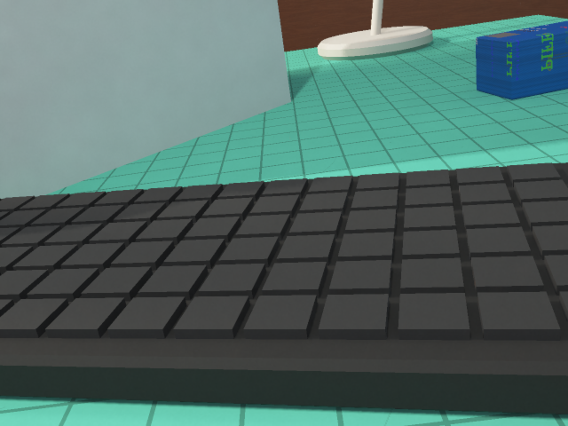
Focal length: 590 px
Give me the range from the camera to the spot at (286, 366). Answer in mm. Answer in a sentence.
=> From the viewpoint of this photo, the spot at (286, 366) is 137 mm away.
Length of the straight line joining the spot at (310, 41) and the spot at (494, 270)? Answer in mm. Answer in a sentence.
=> The vector from the spot at (310, 41) to the spot at (494, 270) has a length of 3524 mm.
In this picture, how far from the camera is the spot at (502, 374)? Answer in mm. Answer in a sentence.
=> The z-distance from the camera to the spot at (502, 374) is 125 mm.
